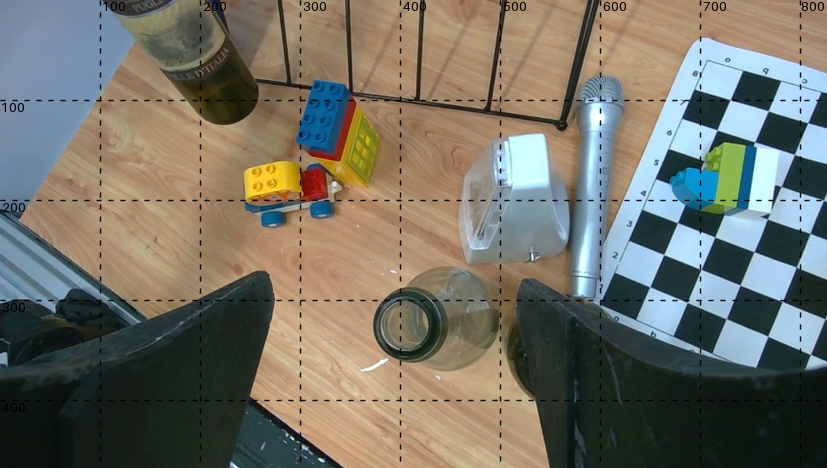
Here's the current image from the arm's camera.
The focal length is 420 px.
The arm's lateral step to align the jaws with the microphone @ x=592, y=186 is 192 millimeters right.
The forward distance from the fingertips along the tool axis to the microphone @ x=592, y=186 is 226 millimeters.
